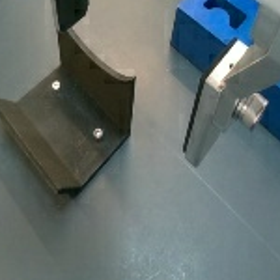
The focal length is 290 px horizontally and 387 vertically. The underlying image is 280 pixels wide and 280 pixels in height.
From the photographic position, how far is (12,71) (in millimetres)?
369

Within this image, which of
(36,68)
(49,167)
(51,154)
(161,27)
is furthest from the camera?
(161,27)

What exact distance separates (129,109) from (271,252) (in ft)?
0.583

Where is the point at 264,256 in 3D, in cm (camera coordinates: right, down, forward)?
(12.1, 8.6, 29.9)

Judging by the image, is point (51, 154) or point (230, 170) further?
point (230, 170)

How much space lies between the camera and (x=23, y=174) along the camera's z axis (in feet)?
1.012

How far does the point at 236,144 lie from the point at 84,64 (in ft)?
0.625

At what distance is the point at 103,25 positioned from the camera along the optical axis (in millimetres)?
424

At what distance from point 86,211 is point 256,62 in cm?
23.3

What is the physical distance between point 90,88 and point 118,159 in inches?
2.90

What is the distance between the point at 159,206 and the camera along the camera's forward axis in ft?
1.016

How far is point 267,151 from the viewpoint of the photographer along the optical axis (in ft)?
1.160

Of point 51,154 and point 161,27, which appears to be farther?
point 161,27

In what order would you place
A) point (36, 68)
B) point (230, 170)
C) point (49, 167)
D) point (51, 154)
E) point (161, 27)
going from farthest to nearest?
point (161, 27) → point (36, 68) → point (230, 170) → point (51, 154) → point (49, 167)

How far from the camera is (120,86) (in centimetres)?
29.8

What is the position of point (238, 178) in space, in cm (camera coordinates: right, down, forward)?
(10.8, 3.2, 33.4)

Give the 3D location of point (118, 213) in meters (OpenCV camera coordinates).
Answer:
(-0.022, 0.057, 0.301)

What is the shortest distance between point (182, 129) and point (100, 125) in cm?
9.9

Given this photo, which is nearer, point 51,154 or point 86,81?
point 51,154

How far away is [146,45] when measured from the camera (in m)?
0.414

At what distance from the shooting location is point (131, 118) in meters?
0.324

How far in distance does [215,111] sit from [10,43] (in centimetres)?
36.0

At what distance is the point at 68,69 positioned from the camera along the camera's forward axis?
1.198ft
